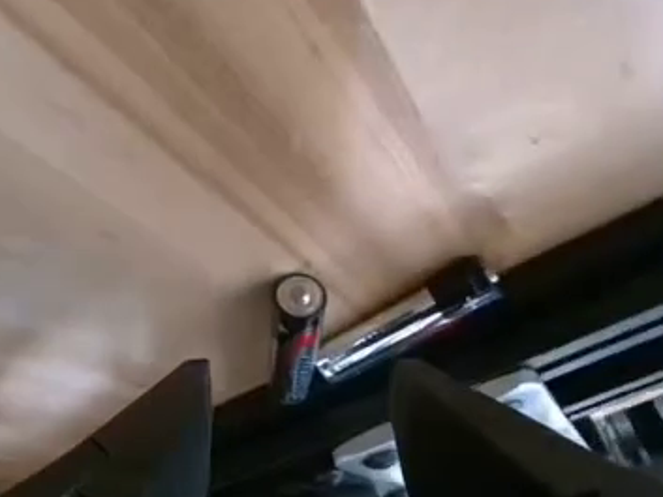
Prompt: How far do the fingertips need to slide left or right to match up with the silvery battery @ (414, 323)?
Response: right 0.025 meters

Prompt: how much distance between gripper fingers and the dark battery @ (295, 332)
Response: about 0.017 meters

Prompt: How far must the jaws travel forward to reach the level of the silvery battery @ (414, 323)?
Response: about 0.025 meters

